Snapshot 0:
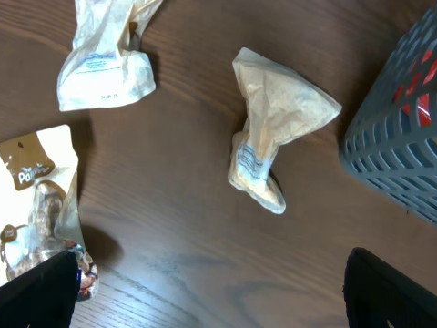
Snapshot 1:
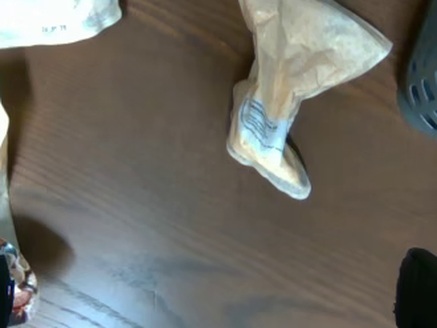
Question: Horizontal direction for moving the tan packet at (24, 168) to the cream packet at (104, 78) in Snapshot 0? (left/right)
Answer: right

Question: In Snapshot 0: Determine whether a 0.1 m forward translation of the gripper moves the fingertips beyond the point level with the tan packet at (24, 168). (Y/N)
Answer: N

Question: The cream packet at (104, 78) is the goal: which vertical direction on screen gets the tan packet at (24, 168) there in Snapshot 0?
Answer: up

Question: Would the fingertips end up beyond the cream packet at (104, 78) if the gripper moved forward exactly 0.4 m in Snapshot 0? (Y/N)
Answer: Y

